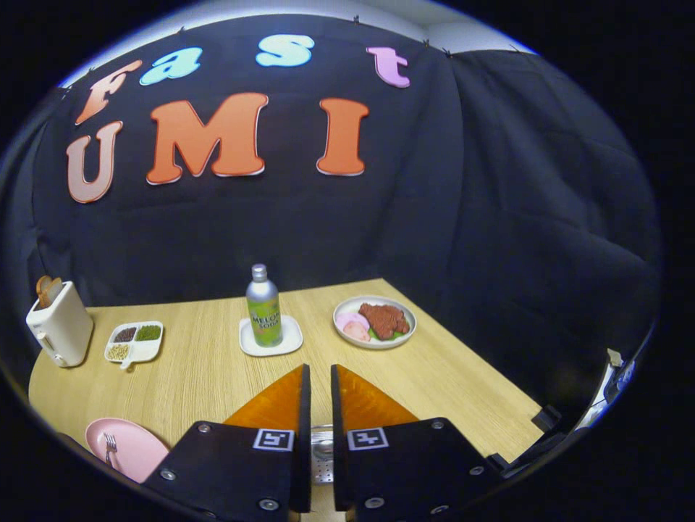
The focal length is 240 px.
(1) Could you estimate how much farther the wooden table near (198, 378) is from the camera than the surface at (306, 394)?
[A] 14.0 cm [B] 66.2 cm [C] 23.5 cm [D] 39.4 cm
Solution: C
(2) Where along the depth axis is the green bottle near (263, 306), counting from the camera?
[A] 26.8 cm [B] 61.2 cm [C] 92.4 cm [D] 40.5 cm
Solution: D
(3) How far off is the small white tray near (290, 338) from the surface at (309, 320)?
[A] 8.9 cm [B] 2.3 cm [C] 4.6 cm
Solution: A
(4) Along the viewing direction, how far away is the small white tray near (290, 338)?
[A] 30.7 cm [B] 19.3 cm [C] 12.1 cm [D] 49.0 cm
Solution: D
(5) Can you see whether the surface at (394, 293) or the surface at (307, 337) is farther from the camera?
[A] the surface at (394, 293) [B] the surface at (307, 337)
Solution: A
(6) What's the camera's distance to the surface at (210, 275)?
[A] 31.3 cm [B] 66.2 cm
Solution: B
